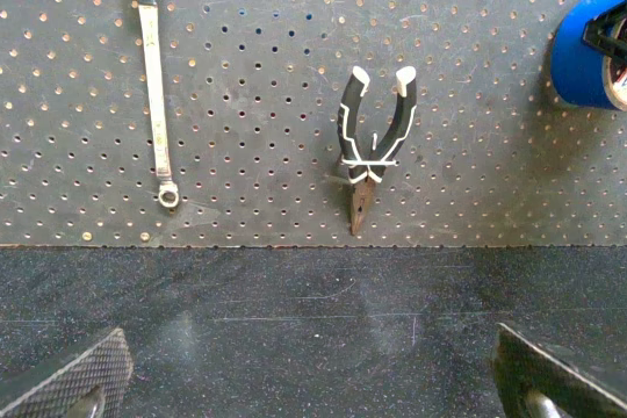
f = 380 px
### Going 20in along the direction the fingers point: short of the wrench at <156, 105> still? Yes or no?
no

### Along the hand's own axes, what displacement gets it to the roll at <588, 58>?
8.2in right, 2.0in up, 10.1in forward

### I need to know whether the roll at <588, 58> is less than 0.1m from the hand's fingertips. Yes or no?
no

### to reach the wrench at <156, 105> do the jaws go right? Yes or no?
no

